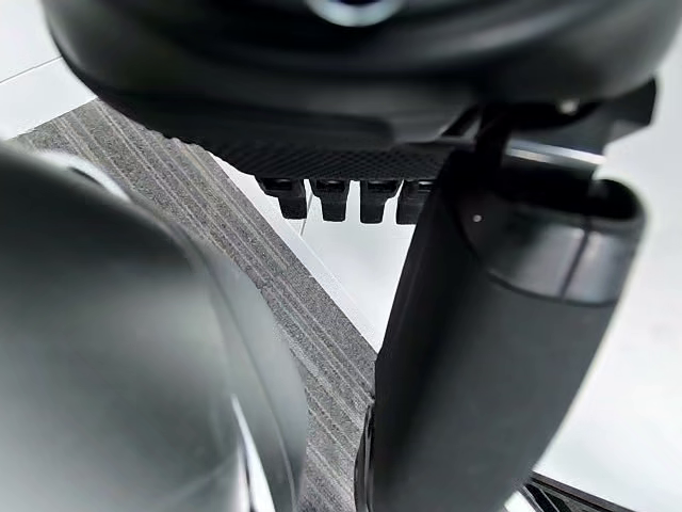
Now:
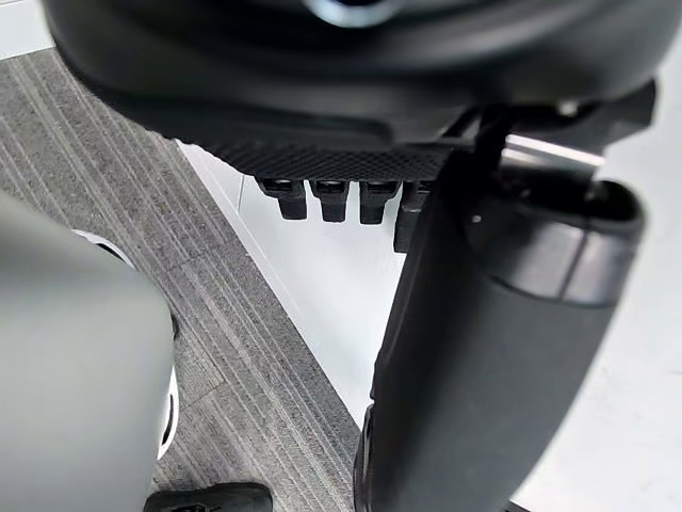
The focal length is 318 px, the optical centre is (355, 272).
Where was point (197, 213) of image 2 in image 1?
[256, 242]
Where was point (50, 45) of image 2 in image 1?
[92, 98]
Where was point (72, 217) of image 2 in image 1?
hidden
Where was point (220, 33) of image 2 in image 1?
on the gripper
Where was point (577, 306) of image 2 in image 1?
on the gripper
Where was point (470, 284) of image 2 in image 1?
on the gripper
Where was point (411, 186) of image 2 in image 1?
on the gripper
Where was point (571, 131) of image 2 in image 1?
on the gripper
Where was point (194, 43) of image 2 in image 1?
on the gripper
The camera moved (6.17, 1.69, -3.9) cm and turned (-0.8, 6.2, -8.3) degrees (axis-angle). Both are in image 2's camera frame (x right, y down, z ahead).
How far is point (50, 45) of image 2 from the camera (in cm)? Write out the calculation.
In image 1: (92, 98)
Lens distortion: too large to triangulate
Depth ≈ 50.6 cm
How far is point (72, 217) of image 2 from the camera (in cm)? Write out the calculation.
In image 1: hidden, so can't triangulate
Depth ≈ 50.7 cm
